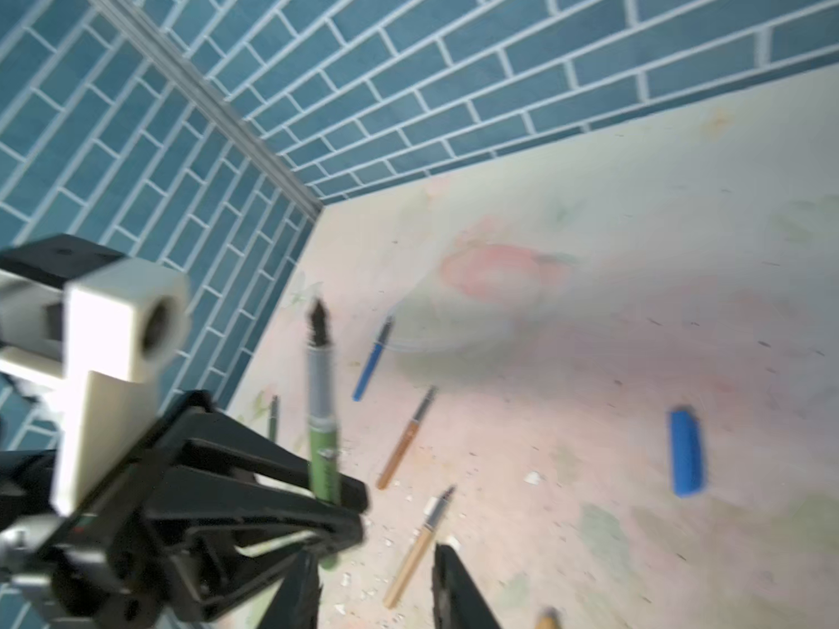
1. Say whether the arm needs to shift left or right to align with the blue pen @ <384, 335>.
Right.
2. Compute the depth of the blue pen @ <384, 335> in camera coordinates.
Roughly 53.1 cm.
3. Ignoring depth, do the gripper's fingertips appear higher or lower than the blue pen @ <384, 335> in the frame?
Lower.
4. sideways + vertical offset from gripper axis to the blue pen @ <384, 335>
2.7 cm to the right, 13.5 cm down.
